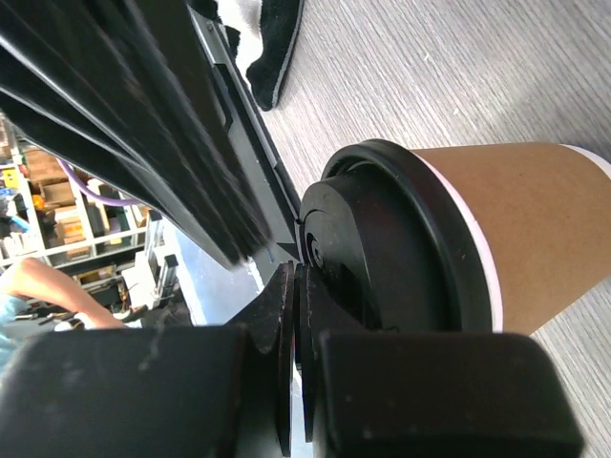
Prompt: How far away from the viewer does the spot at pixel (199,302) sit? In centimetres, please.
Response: 77.4 centimeters

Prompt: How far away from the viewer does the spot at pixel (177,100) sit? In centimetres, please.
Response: 8.0 centimeters

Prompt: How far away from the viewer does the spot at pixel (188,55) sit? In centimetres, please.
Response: 7.8 centimeters

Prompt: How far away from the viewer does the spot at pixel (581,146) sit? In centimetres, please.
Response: 15.2 centimeters

